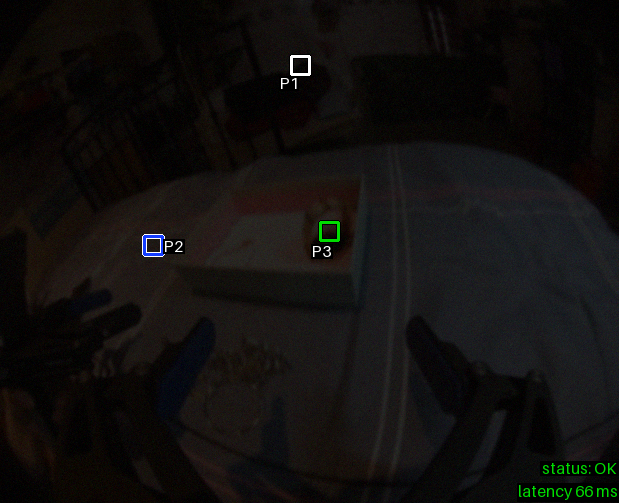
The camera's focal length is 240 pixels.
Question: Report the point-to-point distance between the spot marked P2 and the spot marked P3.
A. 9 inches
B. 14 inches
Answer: B

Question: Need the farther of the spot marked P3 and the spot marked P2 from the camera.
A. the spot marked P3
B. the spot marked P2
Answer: B

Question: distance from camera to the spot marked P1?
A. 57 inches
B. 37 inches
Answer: A

